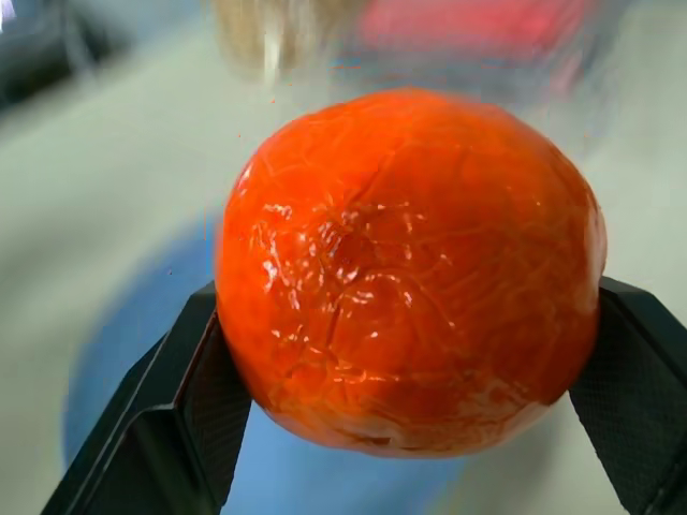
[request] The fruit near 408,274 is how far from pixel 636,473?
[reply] Somewhere around 5 cm.
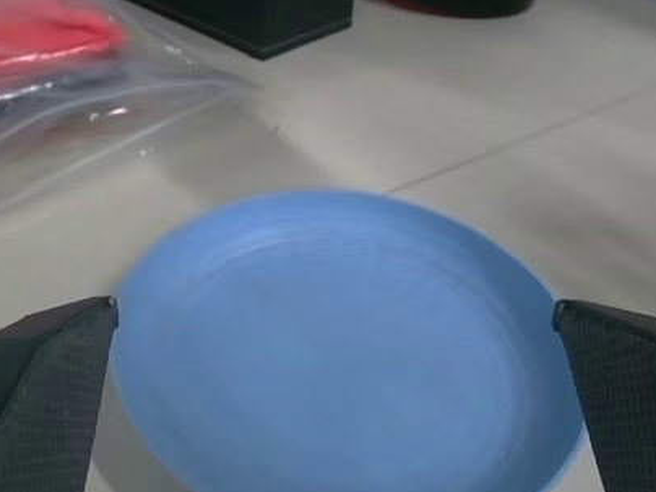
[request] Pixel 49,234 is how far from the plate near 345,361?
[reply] Somewhere around 17 cm.
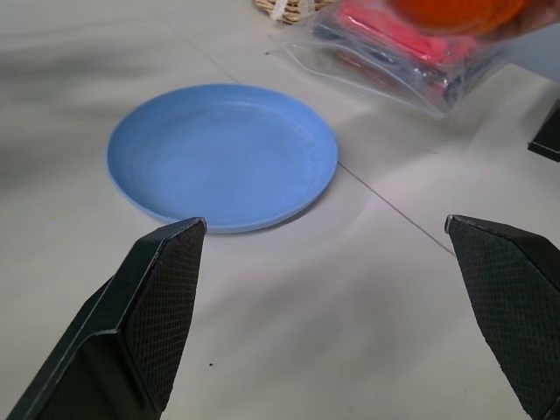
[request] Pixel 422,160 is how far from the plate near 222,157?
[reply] Somewhere around 20 cm.
